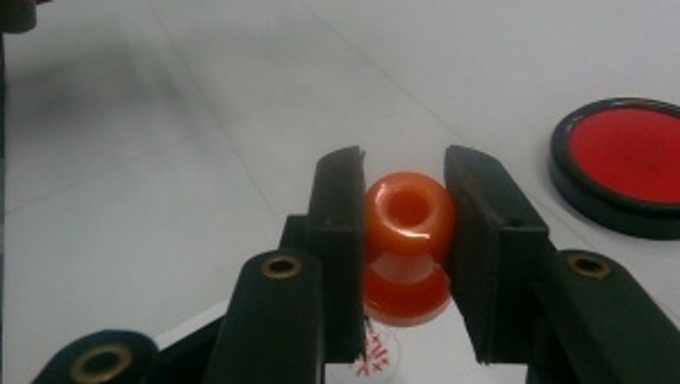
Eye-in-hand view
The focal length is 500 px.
(1) Depth reading at the spot at (515, 64), in centimetres?
Solution: Somewhere near 26.0 cm.
(2) What distance separates the stamp at pixel (405, 248) from the camera, in centimetres?
Solution: 8.8 cm, roughly.
(3) How far back from the lens is the spot at (180, 39), in centimetres?
Solution: That's 33.5 cm.
(4) Not the pixel distance, the real one: how far is the spot at (92, 101) from the stamp at pixel (405, 248), in centimetres?
Solution: Around 26.9 cm.
(5) Kindly provide the distance between the spot at (337, 214) and the spot at (292, 144). Answer in centimetres.
Solution: Approximately 16.7 cm.
(6) please estimate depth for the spot at (271, 151)
Answer in centimetres.
Solution: Roughly 24.1 cm.
(7) Find out if the spot at (117, 87) is farther than 50 cm from the camera
Return a boolean.
Solution: false
